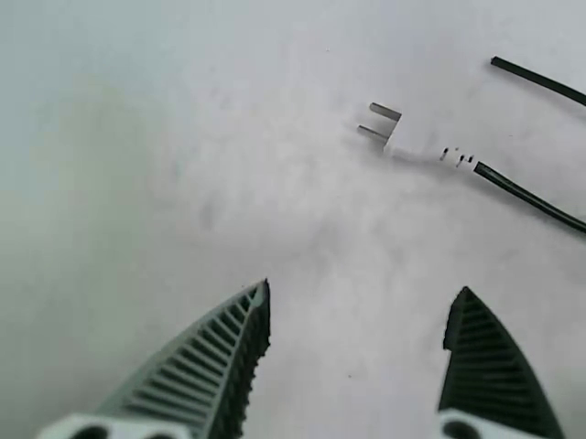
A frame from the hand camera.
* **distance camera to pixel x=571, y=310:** 15.5 cm
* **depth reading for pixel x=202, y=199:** 17.0 cm
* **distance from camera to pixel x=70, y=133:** 17.8 cm
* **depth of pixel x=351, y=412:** 15.2 cm
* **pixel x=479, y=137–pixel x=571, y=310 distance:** 7.4 cm
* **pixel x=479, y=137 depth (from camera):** 16.9 cm
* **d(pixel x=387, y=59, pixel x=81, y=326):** 16.5 cm
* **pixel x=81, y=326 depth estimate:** 16.3 cm
